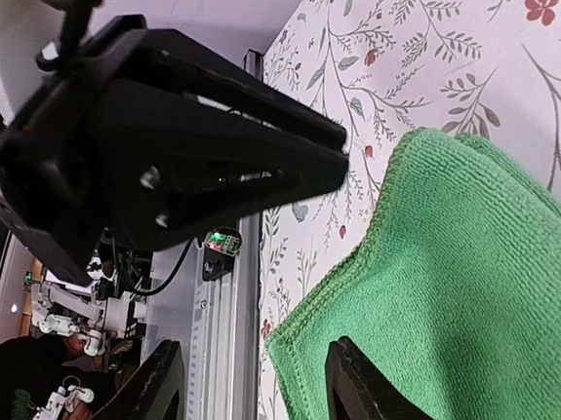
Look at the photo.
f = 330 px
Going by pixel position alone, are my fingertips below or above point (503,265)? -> below
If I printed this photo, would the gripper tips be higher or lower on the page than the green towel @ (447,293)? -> lower
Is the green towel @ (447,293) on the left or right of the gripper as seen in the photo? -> right
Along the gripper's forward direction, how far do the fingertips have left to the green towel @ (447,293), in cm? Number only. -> 0.7
